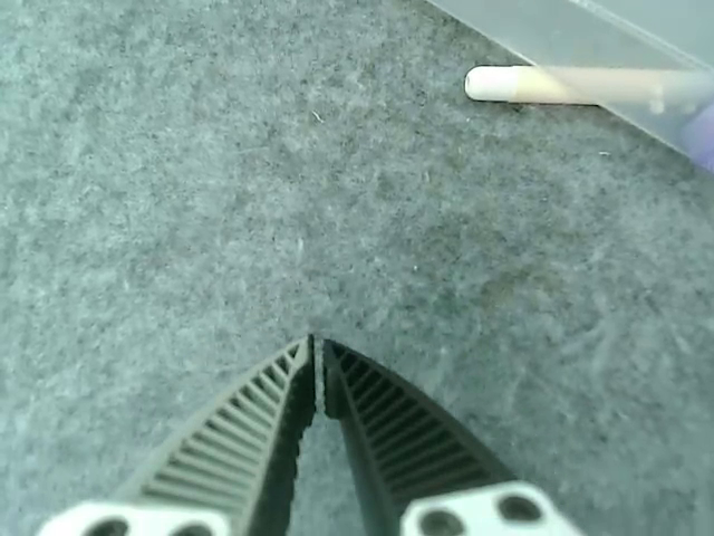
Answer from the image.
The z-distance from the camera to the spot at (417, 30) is 0.18 meters.
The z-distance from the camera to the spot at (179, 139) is 0.17 meters.
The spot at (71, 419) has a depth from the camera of 0.16 meters.
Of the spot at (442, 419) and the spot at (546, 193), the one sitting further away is the spot at (546, 193).
